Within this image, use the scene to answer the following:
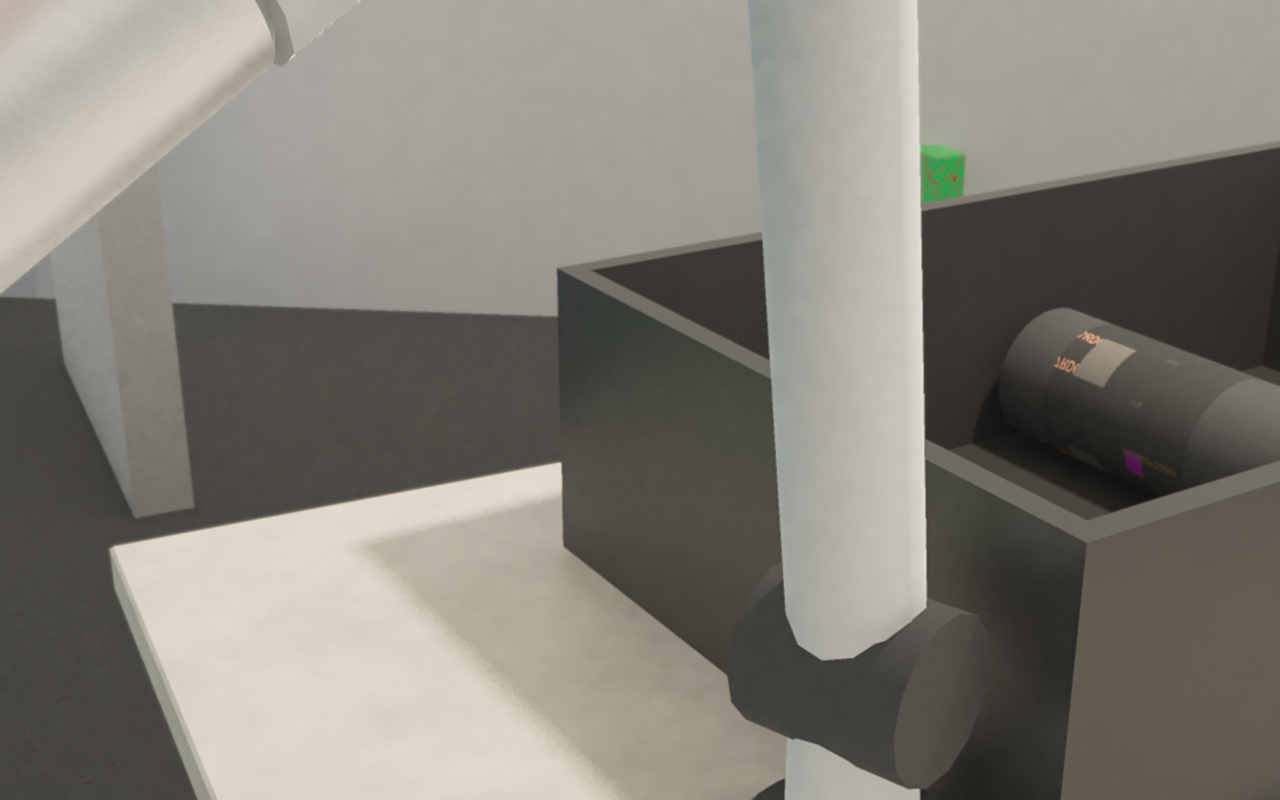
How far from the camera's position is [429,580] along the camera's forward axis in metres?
0.955

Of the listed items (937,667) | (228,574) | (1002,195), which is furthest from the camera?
(1002,195)

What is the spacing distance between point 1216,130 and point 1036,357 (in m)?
2.382

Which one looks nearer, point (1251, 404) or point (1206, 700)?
point (1206, 700)

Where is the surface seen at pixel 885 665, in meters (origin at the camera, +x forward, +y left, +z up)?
(0.612, -0.088, -0.096)

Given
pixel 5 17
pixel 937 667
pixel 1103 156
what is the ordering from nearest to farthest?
pixel 5 17 < pixel 937 667 < pixel 1103 156

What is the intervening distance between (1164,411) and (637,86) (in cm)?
246.0

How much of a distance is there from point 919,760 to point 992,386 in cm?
53.0

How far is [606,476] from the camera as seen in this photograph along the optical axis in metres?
0.929

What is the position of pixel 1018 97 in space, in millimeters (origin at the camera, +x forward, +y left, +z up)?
(3275, -730, 583)

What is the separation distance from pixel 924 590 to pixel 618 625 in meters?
0.308

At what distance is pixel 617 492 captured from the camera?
92.1cm

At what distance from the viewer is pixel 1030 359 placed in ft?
3.563

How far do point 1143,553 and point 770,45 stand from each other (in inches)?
9.71

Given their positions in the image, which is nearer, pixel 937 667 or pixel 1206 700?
pixel 937 667

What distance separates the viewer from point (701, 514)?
33.38 inches

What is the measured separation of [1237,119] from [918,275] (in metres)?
2.914

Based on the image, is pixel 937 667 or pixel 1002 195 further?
pixel 1002 195

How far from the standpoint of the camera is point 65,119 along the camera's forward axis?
26.8cm

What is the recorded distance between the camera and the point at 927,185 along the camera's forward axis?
3.276m

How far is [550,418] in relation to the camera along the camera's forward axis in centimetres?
302.1

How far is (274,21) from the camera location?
11.55 inches

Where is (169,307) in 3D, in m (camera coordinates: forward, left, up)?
(2.546, 0.706, 0.139)
